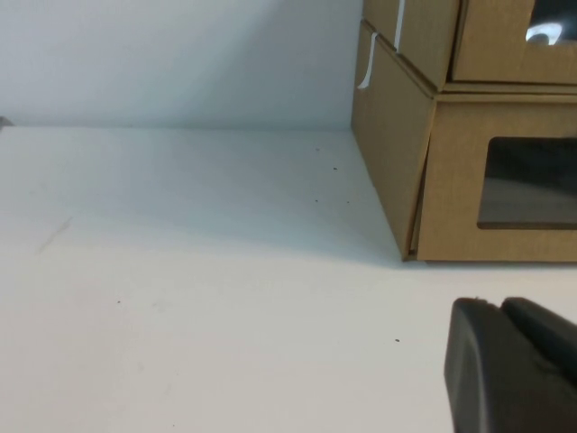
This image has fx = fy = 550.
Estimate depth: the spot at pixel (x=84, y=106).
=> About 29.6 in
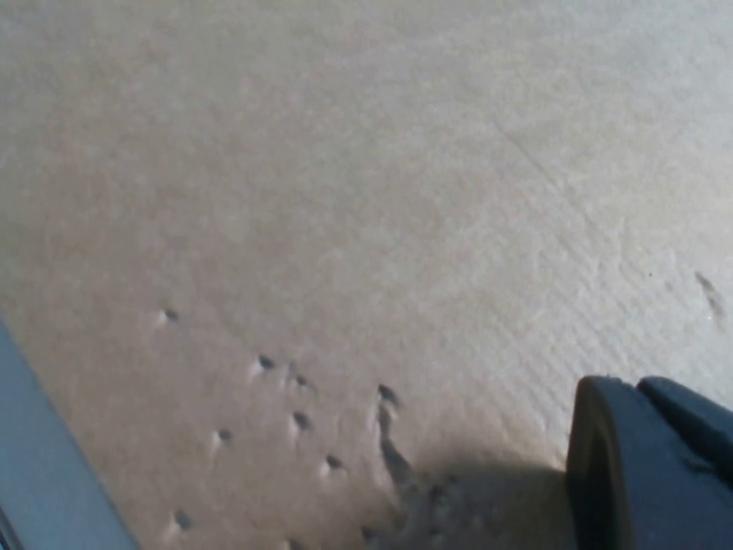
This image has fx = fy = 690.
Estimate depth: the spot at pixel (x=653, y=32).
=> About 9.7 in
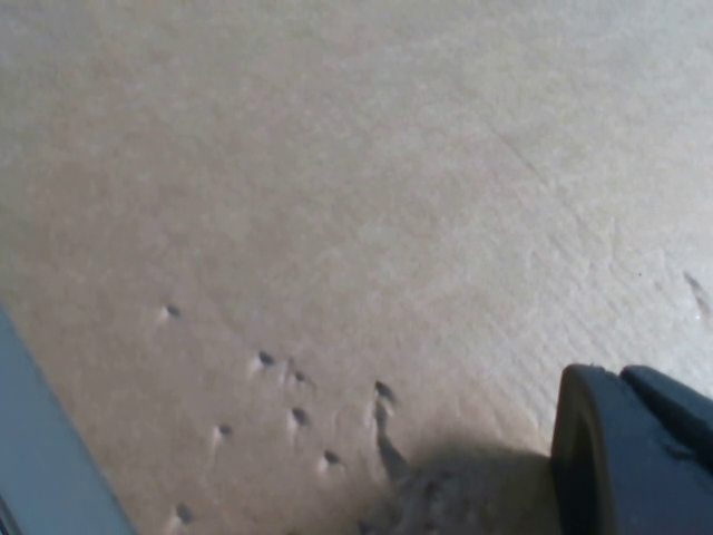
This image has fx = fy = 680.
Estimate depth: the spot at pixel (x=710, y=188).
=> About 8.1 in
